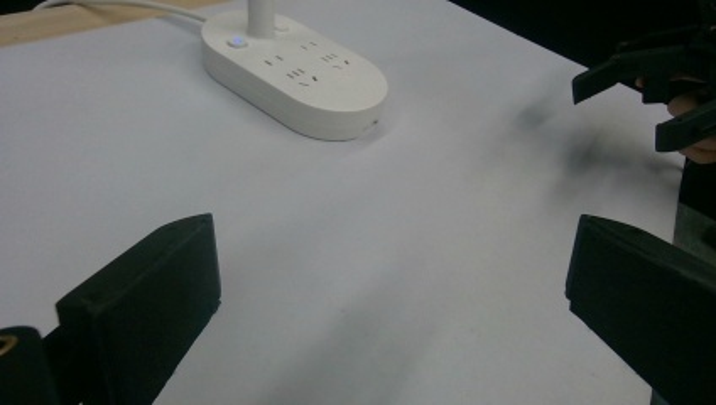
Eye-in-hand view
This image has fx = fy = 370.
Compare the spot at pixel (186, 269) with the spot at pixel (223, 259): which one is closer to the camera?
Answer: the spot at pixel (186, 269)
The spot at pixel (551, 81) closer than the spot at pixel (389, 181)? Write 1 for yes and 0 for no.
Answer: 0
which one is more distant the spot at pixel (526, 19) or the spot at pixel (504, 311)
Answer: the spot at pixel (526, 19)
The spot at pixel (504, 311) and the spot at pixel (551, 81): distance (m)?
Answer: ~0.346 m
Quick check: how far is the spot at pixel (526, 19) from the spot at pixel (186, 269) (m)?
Answer: ~0.772 m
Please report the distance between the lens and the spot at pixel (495, 208). (in m)
Answer: ~0.289 m
